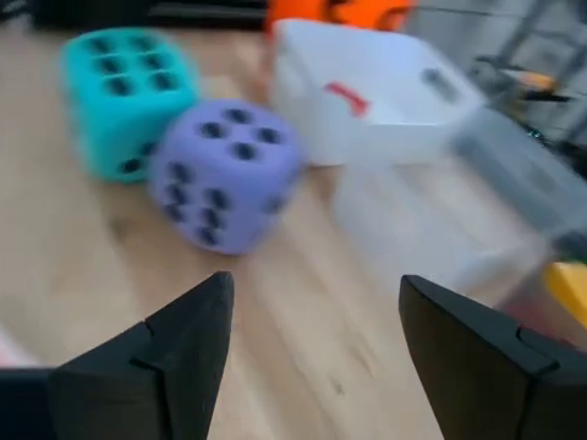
After mirroring the image horizontally, which of the two has the larger x coordinate, the teal die at (x=129, y=72) or the purple die at (x=226, y=163)? the teal die
To shift a digital zoom from framing the purple die at (x=226, y=163) to framing the teal die at (x=129, y=72), which horizontal direction must the view pan in the image, right or left? left
Suppose you stand behind the camera facing the same way. Which shoulder, right or left, is the white bin at (x=382, y=66) closer to? right
